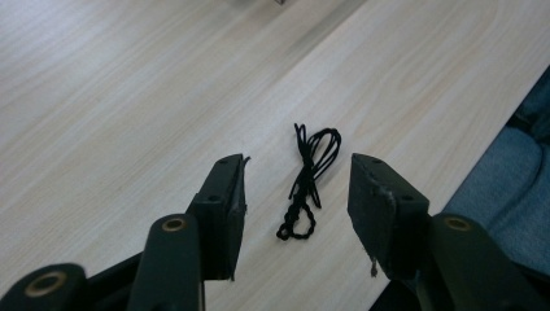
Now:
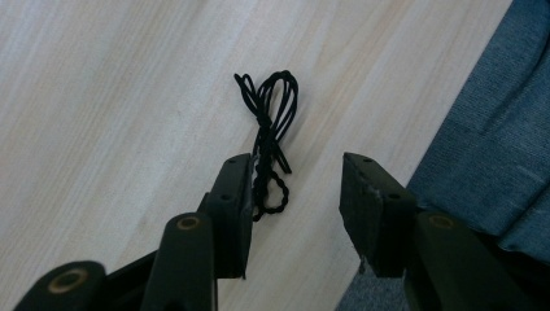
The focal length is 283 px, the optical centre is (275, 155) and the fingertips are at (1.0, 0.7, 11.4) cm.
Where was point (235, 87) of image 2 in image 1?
[290, 134]
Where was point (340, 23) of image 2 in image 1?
[376, 110]
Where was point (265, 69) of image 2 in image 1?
[316, 127]
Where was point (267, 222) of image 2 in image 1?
[292, 246]
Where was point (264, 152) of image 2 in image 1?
[303, 186]
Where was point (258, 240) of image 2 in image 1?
[280, 261]
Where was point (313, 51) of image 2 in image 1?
[354, 123]
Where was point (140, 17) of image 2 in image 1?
[235, 74]
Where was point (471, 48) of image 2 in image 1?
[477, 144]
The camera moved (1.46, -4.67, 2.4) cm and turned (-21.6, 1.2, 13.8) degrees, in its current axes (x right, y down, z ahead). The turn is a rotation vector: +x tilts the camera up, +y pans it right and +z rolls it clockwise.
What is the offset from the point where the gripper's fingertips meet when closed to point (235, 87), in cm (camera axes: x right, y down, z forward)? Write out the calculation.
Same point in image 1: (290, 134)
Lens distortion: small
Without the rotation = (290, 134) rotated by (21.6, -1.2, -13.8) degrees = (265, 16)
Shift in y = 16 − 87 = -71 px
Pixels from centre = 16 − 155 = -139 px
Depth = (focal length × move down − pixels from centre × move ahead) ÷ shift = (283 × (-4.67) − (-139) × 2.4) ÷ (-71) = (-1321.61 − (-333.6)) ÷ (-71) = -988.01 ÷ (-71) = 13.9 cm
Right of the camera = (x − centre x) × depth ÷ focal length = (235 − 275) × 13.9 ÷ 283 = -2.0 cm
Down from the camera = (y − centre y) × depth ÷ focal length = (87 − 155) × 13.9 ÷ 283 = -3.3 cm
From the fingertips = (right, down, depth) − fingertips = (-2.0, -3.3, 13.9) − (1.0, 0.7, 11.4) = (-3.0, -4.0, 2.5) cm
Would the fingertips close on that exact spot? no
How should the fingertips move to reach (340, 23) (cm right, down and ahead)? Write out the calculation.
Same point in image 1: (376, 110)
Lens distortion: small
Without the rotation = (376, 110) rotated by (21.6, -1.2, -13.8) degrees = (355, -38)
Shift in y = -38 − 23 = -61 px
Pixels from centre = -38 − 155 = -193 px
Depth = (focal length × move down − pixels from centre × move ahead) ÷ shift = (283 × (-4.67) − (-193) × 2.4) ÷ (-61) = (-1321.61 − (-463.2)) ÷ (-61) = -858.41 ÷ (-61) = 14.1 cm
Right of the camera = (x − centre x) × depth ÷ focal length = (340 − 275) × 14.1 ÷ 283 = 3.2 cm
Down from the camera = (y − centre y) × depth ÷ focal length = (23 − 155) × 14.1 ÷ 283 = -6.6 cm
From the fingertips = (right, down, depth) − fingertips = (3.2, -6.6, 14.1) − (1.0, 0.7, 11.4) = (2.2, -7.3, 2.7) cm
Would the fingertips close on that exact spot? no
